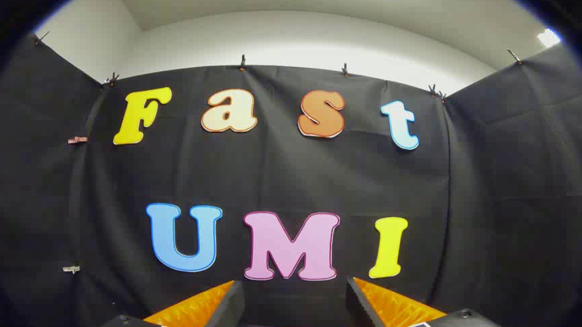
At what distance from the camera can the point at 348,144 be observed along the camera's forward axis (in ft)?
2.69

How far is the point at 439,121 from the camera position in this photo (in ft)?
2.91

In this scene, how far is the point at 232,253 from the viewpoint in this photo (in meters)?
0.69

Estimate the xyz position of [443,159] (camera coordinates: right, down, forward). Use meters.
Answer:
(0.710, -0.039, 0.836)

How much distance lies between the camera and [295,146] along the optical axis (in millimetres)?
804

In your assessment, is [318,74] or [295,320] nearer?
[295,320]

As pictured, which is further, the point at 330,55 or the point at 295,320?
the point at 330,55

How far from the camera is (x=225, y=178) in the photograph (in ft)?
2.51

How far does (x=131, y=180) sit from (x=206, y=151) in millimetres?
384

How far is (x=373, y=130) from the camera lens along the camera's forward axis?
844mm

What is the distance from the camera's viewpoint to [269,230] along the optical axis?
0.72 meters

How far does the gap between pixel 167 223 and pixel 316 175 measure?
0.61m

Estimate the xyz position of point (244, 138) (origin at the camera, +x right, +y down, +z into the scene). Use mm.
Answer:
(-175, -108, 806)

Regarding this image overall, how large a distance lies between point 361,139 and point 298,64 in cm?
50.2

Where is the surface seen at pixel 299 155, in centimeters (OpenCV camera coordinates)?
(3.2, -3.6, 79.6)

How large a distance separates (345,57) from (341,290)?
47.53 inches

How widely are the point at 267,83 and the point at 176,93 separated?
1.367 ft

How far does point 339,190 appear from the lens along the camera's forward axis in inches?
30.29

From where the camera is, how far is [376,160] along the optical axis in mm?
809

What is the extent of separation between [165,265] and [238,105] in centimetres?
79.4
